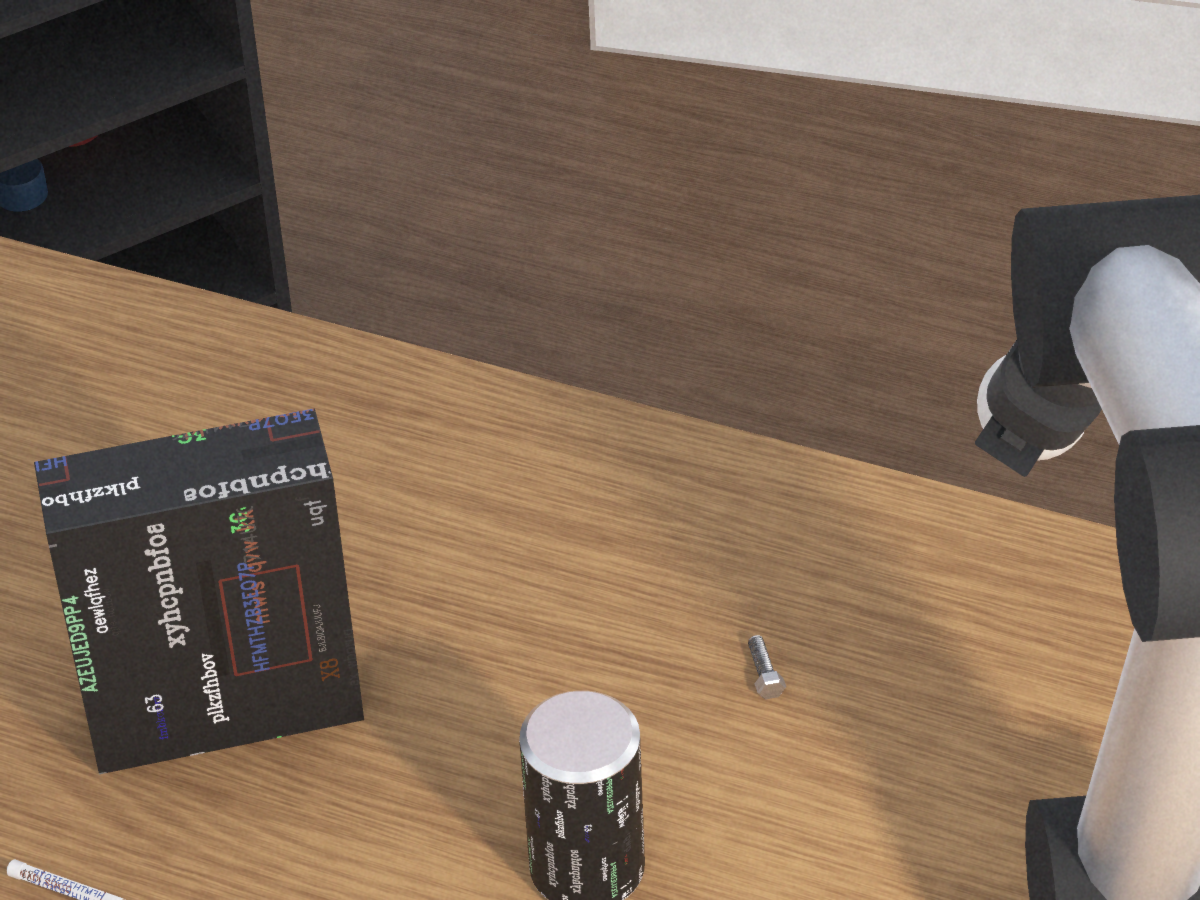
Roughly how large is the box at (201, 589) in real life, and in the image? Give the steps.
Actual size: about 15.9 cm
Edges: (65, 618), (343, 561)
Size in the image = sqrt((343 - 65)^2 + (618 - 561)^2) = 284 px
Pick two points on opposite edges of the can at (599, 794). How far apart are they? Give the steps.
Actual size: about 6.4 cm
Edges: (524, 798), (641, 793)
Size in the image = sqrt((641 - 524)^2 + (798 - 793)^2) = 117 px
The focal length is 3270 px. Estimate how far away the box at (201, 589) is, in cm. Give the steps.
Depth = focal length * actual size / size in the image = 3270 * 15.9 / 284 = 183.1 cm
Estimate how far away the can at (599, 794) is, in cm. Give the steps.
Depth = focal length * actual size / size in the image = 3270 * 6.4 / 117 = 178.9 cm
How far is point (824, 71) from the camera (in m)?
3.564
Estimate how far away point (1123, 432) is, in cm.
149.4
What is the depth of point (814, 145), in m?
3.485
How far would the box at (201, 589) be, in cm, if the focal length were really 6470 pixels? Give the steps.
Depth = focal length * actual size / size in the image = 6470 * 15.9 / 284 = 362.2 cm
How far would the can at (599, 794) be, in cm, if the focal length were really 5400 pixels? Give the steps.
Depth = focal length * actual size / size in the image = 5400 * 6.4 / 117 = 295.4 cm
